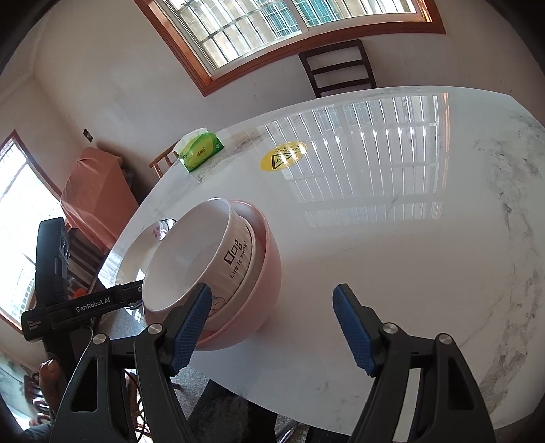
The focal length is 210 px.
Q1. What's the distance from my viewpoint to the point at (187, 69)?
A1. Depth: 0.977 m.

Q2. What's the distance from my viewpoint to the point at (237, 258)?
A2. Depth: 0.139 m.

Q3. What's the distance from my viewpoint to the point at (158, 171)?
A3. Depth: 1.483 m.

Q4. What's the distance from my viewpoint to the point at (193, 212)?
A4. Depth: 0.199 m.

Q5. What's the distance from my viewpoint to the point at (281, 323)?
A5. Depth: 0.192 m.

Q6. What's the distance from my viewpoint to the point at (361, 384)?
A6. Depth: 0.123 m.

